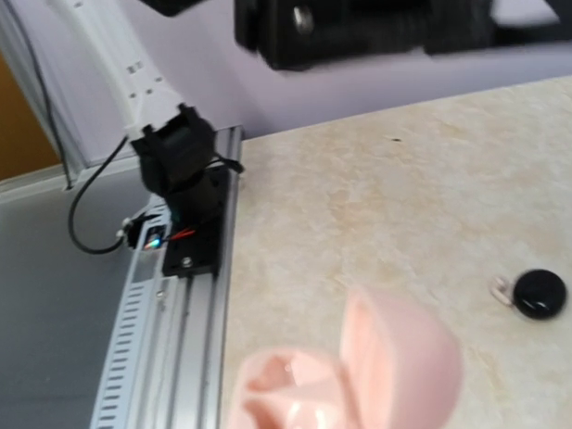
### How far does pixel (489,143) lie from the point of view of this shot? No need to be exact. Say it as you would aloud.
Fifty-eight centimetres

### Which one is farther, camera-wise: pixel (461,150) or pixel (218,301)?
Pixel (461,150)

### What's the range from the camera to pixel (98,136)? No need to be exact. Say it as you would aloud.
Seventy-seven centimetres

